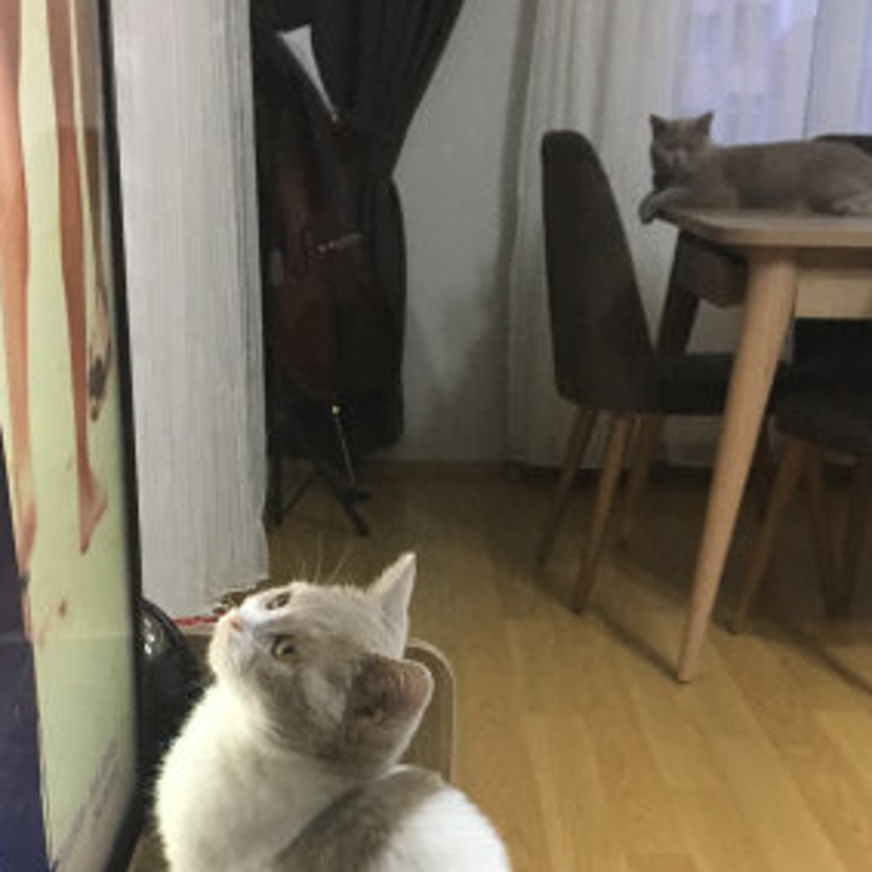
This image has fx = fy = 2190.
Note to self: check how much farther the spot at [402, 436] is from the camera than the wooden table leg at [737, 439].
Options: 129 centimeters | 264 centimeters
129 centimeters
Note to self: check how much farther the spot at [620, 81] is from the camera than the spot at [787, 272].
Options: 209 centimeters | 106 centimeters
106 centimeters
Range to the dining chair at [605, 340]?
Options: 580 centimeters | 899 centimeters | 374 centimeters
374 centimeters
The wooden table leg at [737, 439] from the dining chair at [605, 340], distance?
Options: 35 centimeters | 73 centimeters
35 centimeters
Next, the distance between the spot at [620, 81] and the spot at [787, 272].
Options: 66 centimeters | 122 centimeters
122 centimeters
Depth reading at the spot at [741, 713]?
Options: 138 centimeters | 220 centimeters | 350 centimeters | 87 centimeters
350 centimeters
